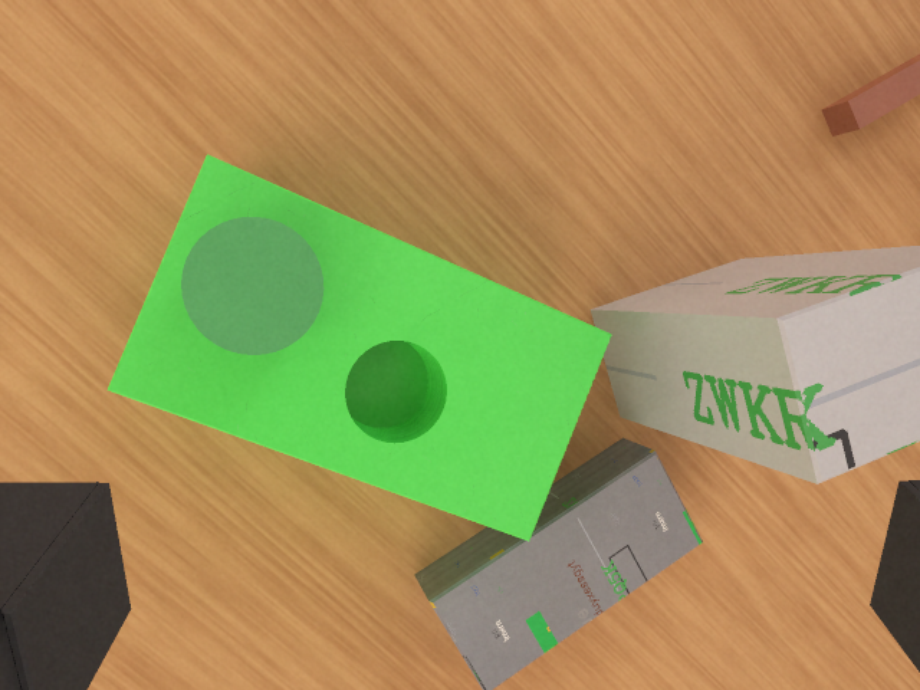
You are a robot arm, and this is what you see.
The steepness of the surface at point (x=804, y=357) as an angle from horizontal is 0 deg.
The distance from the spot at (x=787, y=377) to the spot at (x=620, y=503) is 8.7 cm.
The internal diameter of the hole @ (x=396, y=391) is 2.6 cm.
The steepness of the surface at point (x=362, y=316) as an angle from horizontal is 0 deg.
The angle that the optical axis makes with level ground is 75 deg.
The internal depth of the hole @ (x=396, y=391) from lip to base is 2.3 cm.
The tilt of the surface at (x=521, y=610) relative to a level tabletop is 0 deg.
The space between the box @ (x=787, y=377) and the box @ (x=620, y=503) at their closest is 0.7 cm.
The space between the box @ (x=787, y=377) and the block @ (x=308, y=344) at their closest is 1.7 cm.
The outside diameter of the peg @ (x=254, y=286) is 2.9 cm.
